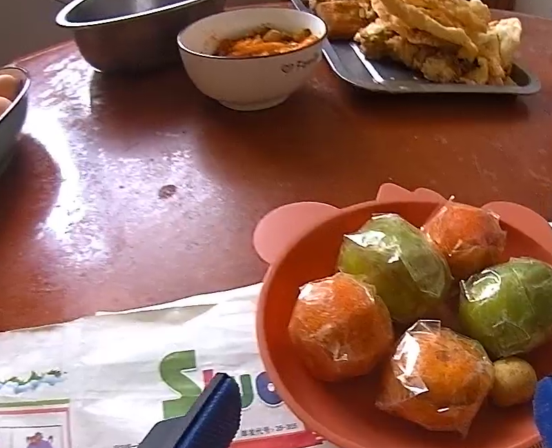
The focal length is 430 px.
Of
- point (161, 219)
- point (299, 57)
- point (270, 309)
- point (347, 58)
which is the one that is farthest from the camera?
point (347, 58)

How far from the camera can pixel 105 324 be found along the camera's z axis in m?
0.193

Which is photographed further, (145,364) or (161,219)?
(161,219)

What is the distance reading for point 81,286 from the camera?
0.219m

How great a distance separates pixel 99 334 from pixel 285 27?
0.282m

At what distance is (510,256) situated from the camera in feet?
0.645

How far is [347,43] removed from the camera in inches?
16.43

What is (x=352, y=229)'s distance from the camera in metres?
0.207

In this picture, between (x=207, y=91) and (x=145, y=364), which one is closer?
(x=145, y=364)

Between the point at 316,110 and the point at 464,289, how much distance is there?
20.2 centimetres

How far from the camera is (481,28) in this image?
0.334 metres

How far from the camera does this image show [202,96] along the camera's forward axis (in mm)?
348

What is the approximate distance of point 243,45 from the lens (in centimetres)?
33.0

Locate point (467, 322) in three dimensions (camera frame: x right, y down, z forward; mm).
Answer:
(80, 42, 163)

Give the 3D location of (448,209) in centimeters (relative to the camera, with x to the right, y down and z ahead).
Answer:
(8.0, -0.8, 18.8)

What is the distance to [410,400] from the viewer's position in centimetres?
13.8

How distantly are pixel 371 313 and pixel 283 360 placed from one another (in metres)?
0.039

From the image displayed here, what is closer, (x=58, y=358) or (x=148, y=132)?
(x=58, y=358)

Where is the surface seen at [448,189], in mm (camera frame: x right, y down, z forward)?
(111, -24, 259)

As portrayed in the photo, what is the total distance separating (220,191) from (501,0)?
111.2 cm

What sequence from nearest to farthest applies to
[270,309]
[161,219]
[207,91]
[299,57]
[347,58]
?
[270,309]
[161,219]
[299,57]
[207,91]
[347,58]

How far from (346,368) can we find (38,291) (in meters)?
0.181

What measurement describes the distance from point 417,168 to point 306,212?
107 millimetres
